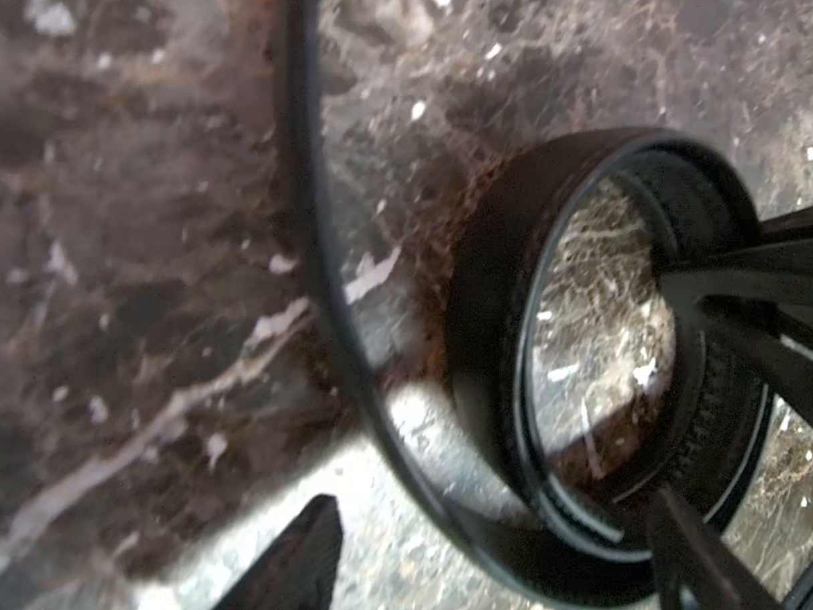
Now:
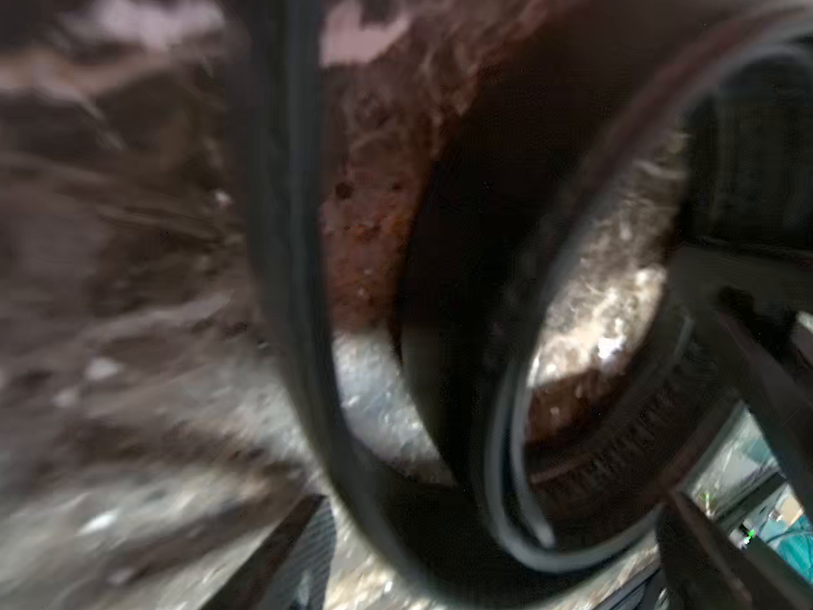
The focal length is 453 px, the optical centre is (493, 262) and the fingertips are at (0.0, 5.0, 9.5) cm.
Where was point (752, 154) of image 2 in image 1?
[674, 197]
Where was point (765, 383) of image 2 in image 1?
[765, 359]
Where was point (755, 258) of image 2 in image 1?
[708, 268]
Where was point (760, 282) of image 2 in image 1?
[722, 285]
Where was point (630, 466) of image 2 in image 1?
[696, 463]
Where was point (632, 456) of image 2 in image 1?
[696, 454]
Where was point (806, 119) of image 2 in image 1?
[689, 165]
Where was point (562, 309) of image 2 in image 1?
[586, 361]
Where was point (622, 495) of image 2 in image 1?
[695, 489]
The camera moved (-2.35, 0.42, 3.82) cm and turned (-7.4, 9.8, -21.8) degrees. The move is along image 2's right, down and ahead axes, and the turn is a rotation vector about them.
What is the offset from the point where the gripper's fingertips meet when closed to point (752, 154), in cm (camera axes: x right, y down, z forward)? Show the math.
Match in image 1: (674, 197)
Lens distortion: small
With the camera's turn undone = (674, 197) rotated by (7.4, -9.8, 21.8) degrees = (614, 198)
Disparity in x = 614 − 752 = -138 px
Pixels from centre = 614 − 493 = 121 px
Depth = (focal length × move right − pixels from centre × move ahead) / disparity = (453 × (-2.35) − 121 × 3.82) / (-138) = (-1064.55 − 462.22) / (-138) = -1526.77 / (-138) = 11.1 cm
Right of the camera ≈ 6.4 cm
Down from the camera ≈ -2.4 cm
From the fingertips = (right, down, depth) − fingertips = (6.4, -2.4, 11.1) − (0.0, 5.0, 9.5) = (6.4, -7.4, 1.6) cm
Between the fingers? no
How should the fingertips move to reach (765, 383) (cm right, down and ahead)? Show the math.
Match in image 1: (765, 359)
Lens distortion: small
With the camera's turn undone = (765, 359) rotated by (7.4, -9.8, 21.8) degrees = (626, 366)
Disparity in x = 626 − 765 = -139 px
Pixels from centre = 626 − 493 = 133 px
Depth = (focal length × move right − pixels from centre × move ahead) / disparity = (453 × (-2.35) − 133 × 3.82) / (-139) = (-1064.55 − 508.06) / (-139) = -1572.61 / (-139) = 11.3 cm
Right of the camera ≈ 6.8 cm
Down from the camera ≈ 2.8 cm
From the fingertips = (right, down, depth) − fingertips = (6.8, 2.8, 11.3) − (0.0, 5.0, 9.5) = (6.8, -2.2, 1.8) cm
Between the fingers? no
